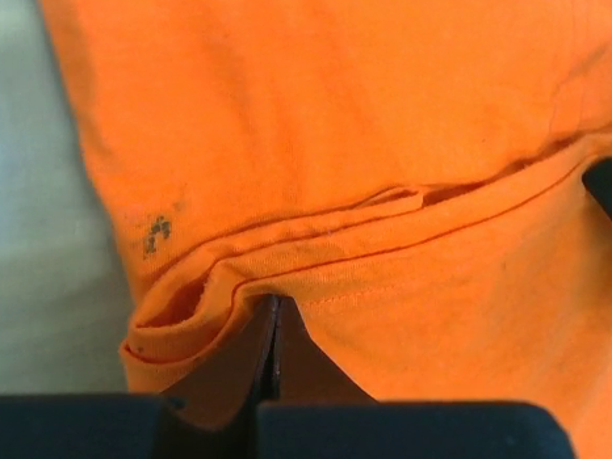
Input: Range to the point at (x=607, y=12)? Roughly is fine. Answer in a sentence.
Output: From the lens, the point at (x=607, y=12) is about 0.19 meters away.
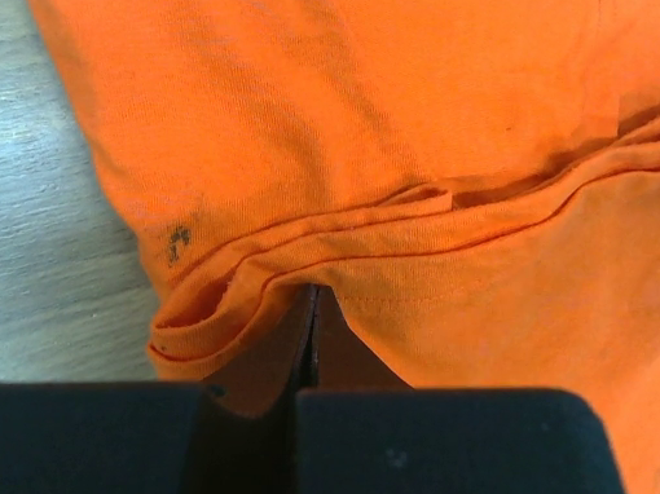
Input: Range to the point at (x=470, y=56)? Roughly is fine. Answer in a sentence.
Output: From the lens, the point at (x=470, y=56) is about 0.15 meters away.
